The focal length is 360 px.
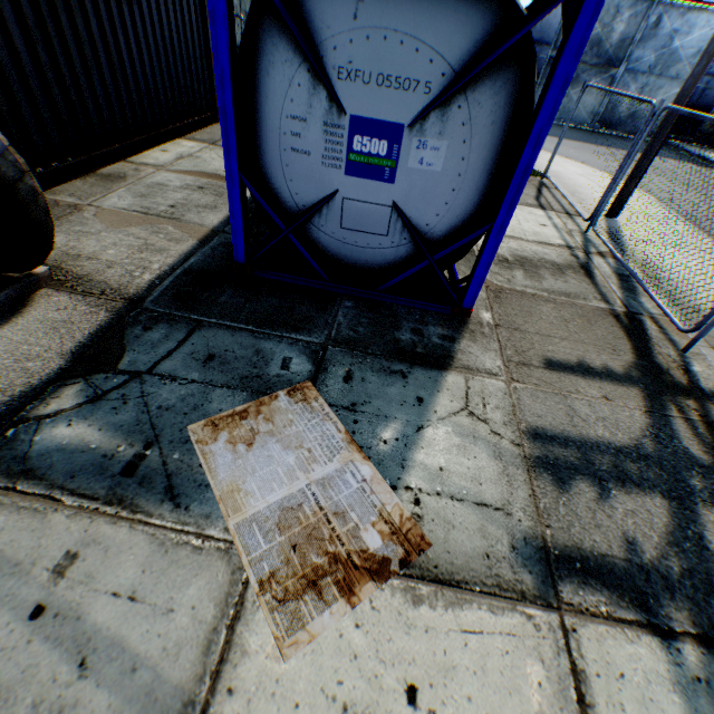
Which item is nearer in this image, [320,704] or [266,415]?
[320,704]

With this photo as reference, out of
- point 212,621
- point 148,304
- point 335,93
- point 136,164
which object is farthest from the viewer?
point 136,164

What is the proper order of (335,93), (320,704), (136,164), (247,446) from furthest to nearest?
(136,164) > (335,93) > (247,446) > (320,704)

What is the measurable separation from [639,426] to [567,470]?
1119 millimetres

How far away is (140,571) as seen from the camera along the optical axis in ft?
6.64

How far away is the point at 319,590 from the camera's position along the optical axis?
81.7 inches

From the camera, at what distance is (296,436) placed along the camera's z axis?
2811mm

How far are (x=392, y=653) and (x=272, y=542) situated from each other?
889 mm

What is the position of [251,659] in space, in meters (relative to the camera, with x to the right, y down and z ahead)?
(-0.54, 1.54, 1.81)

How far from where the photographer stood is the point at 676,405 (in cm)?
371

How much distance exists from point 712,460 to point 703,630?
1.67 metres

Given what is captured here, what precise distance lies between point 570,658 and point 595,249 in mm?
6769

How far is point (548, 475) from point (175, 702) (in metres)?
2.75

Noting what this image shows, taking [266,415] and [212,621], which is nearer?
[212,621]

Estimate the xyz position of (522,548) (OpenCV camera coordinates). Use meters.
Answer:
(1.12, 1.29, 2.41)

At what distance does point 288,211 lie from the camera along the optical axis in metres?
3.97

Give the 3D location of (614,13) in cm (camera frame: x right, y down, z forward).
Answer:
(1327, -1770, 1842)

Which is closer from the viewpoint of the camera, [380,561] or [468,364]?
[380,561]

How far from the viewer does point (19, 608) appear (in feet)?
6.03

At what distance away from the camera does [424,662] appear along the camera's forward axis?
1901mm

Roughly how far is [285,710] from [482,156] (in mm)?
4210

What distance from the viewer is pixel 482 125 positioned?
10.5ft

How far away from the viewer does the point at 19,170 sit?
299 centimetres
